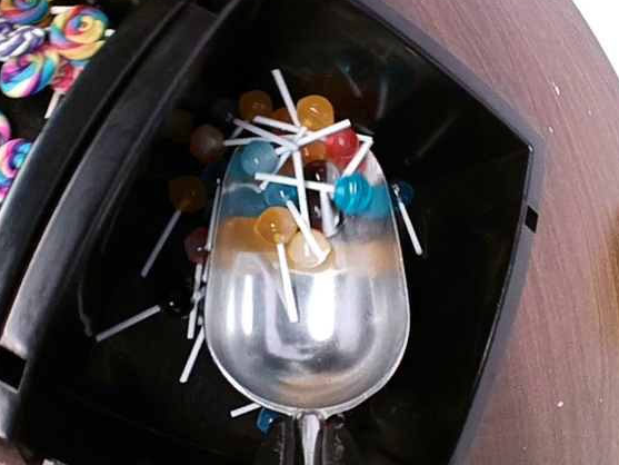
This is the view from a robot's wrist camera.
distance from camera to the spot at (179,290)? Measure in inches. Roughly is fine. Around 6 inches
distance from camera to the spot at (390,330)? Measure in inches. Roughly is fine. Around 4 inches
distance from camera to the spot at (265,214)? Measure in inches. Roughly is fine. Around 5 inches
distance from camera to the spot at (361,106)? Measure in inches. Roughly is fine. Around 5 inches
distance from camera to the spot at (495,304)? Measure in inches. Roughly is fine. Around 4 inches
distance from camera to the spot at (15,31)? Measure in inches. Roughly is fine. Around 4 inches
